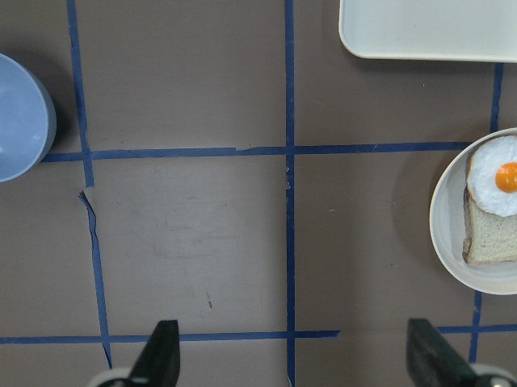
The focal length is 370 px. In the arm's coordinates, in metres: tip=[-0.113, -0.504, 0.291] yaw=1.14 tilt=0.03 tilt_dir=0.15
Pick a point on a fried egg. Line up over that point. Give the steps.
Fried egg: at (493, 171)
Going straight down, the gripper lands at: (269, 209)
Error right in the image ~ 0.253 m
Error up in the image ~ 0.043 m
Image right, in the arm's axes = (cos(yaw), sin(yaw)) = (cos(1.14), sin(1.14)) = (0.418, 0.909)
Image up, in the arm's axes = (-sin(yaw), cos(yaw)) = (-0.909, 0.418)
Move = error right * image right + error up * image up = 0.253 * (0.418, 0.909) + 0.043 * (-0.909, 0.418) = (0.067, 0.248) m
Goal = tip + move = (-0.113, -0.504) + (0.067, 0.248) = (-0.046, -0.256) m
Distance to move = sqrt(0.067**2 + 0.248**2) = 0.257 m
Already lined up (within 0.02 m)? 0.257 >= 0.02, so no
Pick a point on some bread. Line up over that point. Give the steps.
Bread: at (490, 241)
Going straight down, the gripper lands at: (269, 209)
Error right in the image ~ 0.264 m
Error up in the image ~ -0.044 m
Image right, in the arm's axes = (cos(yaw), sin(yaw)) = (cos(1.14), sin(1.14)) = (0.418, 0.909)
Image up, in the arm's axes = (-sin(yaw), cos(yaw)) = (-0.909, 0.418)
Move = error right * image right + error up * image up = 0.264 * (0.418, 0.909) + (-0.044) * (-0.909, 0.418) = (0.150, 0.222) m
Goal = tip + move = (-0.113, -0.504) + (0.150, 0.222) = (0.037, -0.282) m
Distance to move = sqrt(0.150**2 + 0.222**2) = 0.268 m
Already lined up (within 0.02 m)? 0.268 >= 0.02, so no
